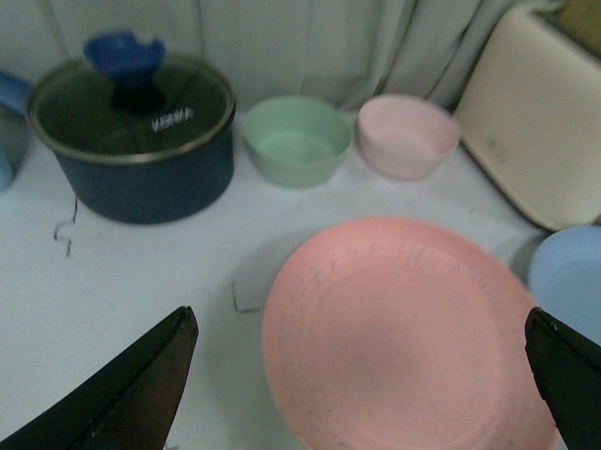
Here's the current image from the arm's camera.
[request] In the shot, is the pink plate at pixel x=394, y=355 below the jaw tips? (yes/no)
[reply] Yes.
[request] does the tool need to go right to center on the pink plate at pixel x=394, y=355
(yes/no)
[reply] Yes.
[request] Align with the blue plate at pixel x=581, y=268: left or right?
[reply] Right.
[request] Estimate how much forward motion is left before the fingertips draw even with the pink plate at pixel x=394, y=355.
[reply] About 14 cm.
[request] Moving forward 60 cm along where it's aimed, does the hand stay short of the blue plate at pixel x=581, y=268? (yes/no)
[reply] No.
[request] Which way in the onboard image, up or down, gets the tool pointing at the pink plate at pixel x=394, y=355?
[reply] Down.
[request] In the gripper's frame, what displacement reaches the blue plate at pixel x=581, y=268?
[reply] Right by 26 cm, down by 17 cm, forward by 25 cm.
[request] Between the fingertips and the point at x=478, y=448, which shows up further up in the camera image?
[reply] The fingertips.
